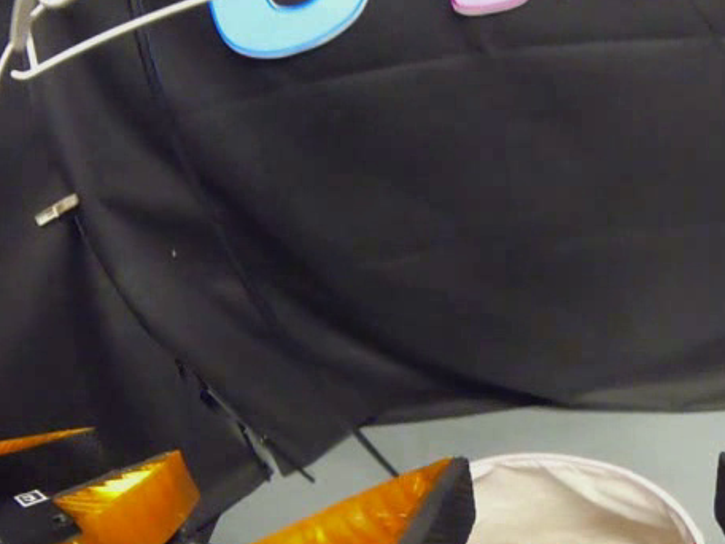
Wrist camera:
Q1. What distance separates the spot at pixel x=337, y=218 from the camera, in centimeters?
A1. ~85.7 cm

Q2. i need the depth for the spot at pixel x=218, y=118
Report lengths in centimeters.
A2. ~80.7 cm

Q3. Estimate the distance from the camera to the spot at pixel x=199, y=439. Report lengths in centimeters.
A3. ~127.8 cm

